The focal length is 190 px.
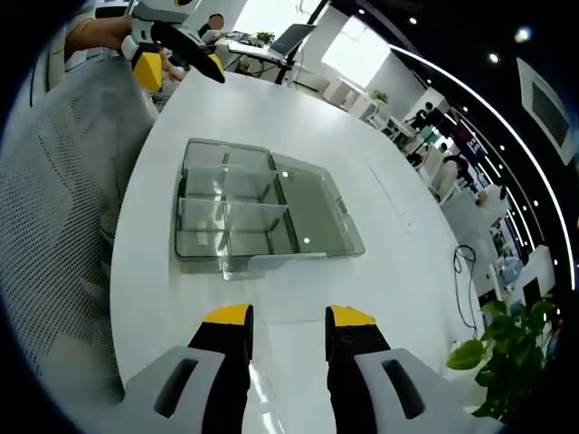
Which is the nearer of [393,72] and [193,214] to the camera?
[193,214]

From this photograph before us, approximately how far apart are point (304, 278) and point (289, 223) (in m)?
0.072

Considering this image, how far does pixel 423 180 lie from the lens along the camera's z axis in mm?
1695

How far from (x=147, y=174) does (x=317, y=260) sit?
0.264 m

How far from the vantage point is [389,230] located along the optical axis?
38.4 cm

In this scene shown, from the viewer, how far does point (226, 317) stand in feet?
0.275

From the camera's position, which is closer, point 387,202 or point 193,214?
point 193,214

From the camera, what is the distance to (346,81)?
3447mm

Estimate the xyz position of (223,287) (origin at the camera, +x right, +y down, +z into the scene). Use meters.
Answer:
(-0.067, 0.067, 0.179)

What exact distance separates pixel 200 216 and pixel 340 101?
486.0 cm

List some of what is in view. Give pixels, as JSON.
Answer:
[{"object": "small clear strip", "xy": [271, 263]}]

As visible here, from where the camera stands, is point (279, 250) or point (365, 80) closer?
point (279, 250)

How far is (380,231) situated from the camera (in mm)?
362

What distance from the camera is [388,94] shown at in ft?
13.471

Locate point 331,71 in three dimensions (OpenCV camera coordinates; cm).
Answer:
(104.6, -376.1, 365.6)

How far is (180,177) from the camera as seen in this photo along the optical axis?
0.739 feet

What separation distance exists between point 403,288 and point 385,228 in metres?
0.139

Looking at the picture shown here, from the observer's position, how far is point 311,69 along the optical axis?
11.750ft
